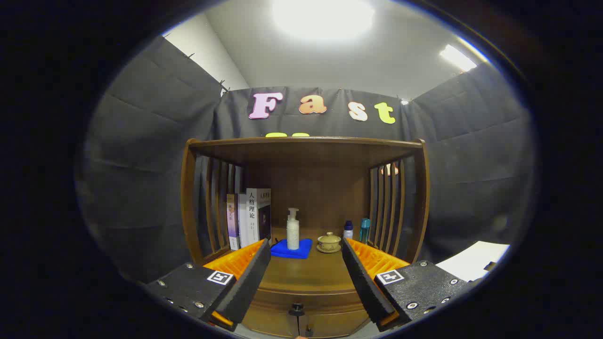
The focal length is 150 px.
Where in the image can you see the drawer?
(301, 315)

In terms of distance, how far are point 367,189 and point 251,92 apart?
4.486 feet

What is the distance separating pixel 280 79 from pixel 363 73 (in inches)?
54.87

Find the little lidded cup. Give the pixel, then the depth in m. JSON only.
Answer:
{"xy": [329, 242], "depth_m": 0.458}

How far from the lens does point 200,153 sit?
1.088ft

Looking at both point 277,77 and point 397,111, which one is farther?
point 277,77

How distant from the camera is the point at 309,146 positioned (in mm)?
300

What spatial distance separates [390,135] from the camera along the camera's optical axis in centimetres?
113.8

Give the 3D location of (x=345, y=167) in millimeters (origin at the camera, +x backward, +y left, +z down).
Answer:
(-596, -158, -36)

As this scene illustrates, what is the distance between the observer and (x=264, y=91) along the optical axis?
1.21 metres

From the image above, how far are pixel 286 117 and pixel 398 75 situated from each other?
6.795 feet

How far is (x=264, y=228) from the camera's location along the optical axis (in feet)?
1.61

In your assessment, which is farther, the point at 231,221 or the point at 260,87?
the point at 260,87

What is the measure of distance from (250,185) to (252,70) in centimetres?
248.8

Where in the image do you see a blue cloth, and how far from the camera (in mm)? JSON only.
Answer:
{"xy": [292, 249], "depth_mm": 464}

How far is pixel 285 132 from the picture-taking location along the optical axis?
114.5 cm

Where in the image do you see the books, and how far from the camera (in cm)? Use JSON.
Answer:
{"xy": [249, 218], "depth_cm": 42.7}

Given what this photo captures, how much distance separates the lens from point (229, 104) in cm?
109.5

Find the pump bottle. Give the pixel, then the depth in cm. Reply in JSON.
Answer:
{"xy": [293, 230], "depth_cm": 48.2}

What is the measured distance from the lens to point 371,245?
0.48 m

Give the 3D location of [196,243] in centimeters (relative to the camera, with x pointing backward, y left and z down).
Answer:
(-27.0, 26.7, 18.9)

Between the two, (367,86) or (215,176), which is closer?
(215,176)

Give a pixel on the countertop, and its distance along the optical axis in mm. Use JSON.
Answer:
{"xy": [301, 275], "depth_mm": 325}
